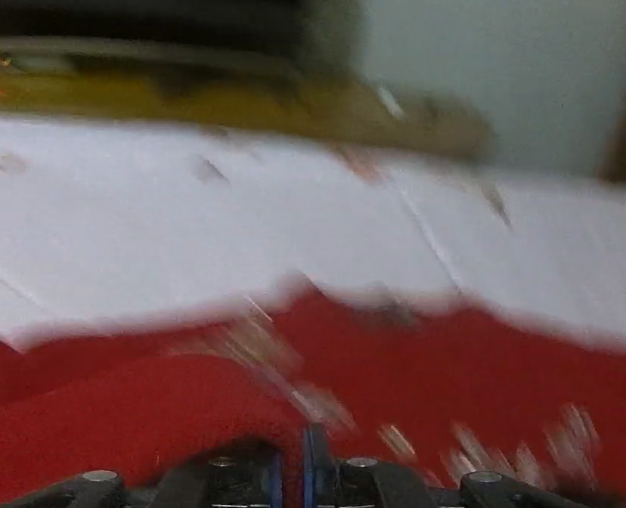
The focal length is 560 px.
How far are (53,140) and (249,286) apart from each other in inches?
10.05

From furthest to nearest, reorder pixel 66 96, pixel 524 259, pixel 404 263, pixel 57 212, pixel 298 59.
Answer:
pixel 298 59 > pixel 66 96 > pixel 524 259 > pixel 404 263 > pixel 57 212

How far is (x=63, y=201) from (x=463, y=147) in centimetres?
79.3

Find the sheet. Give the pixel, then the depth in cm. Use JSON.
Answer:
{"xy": [63, 224], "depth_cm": 35.6}

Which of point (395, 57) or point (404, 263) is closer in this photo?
point (404, 263)

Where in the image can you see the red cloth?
[110, 405]

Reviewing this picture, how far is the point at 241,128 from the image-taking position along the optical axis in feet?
2.713

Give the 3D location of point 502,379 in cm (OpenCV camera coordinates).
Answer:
(11.2, 7.2, 31.6)

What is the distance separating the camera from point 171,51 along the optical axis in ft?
3.044

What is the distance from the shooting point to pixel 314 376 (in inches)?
11.07

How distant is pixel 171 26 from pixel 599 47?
1108 mm

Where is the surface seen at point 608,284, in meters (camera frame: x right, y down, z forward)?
(0.272, 0.024, 0.473)

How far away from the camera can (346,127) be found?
93.0 centimetres

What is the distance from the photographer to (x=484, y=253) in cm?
46.3

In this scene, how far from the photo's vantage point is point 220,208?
422 mm

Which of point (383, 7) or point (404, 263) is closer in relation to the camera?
point (404, 263)

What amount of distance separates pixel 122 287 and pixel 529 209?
17.04 inches

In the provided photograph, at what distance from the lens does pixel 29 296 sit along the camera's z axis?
287 millimetres

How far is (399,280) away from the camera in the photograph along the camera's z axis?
39.2 cm
